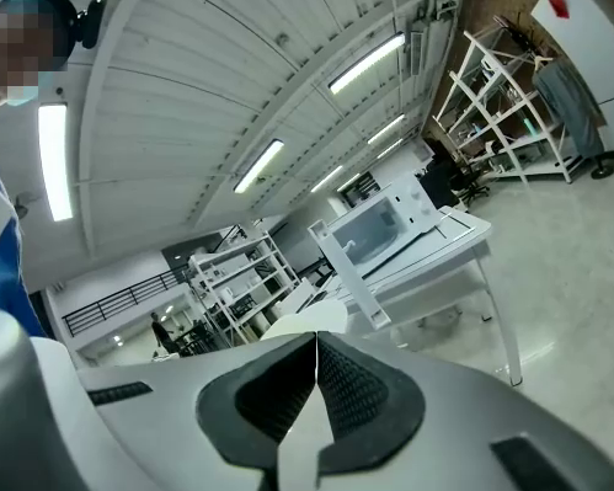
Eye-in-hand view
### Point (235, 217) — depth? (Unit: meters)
4.43m

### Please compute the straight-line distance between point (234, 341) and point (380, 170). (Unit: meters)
5.21m

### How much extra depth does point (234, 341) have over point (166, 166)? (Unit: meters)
1.12m

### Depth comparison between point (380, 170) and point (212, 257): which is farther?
point (380, 170)

